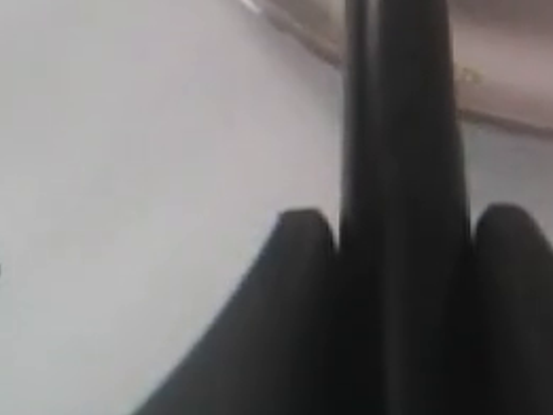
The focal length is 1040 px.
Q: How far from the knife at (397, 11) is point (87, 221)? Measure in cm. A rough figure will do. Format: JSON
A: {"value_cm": 12}
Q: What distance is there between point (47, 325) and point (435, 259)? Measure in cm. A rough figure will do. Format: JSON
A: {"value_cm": 14}
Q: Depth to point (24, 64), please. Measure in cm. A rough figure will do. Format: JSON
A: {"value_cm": 24}
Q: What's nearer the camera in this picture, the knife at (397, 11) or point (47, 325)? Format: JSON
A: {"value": "knife at (397, 11)"}
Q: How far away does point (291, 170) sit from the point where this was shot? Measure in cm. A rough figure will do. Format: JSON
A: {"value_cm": 22}
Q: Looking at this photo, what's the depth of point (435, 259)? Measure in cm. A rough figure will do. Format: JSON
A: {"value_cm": 11}
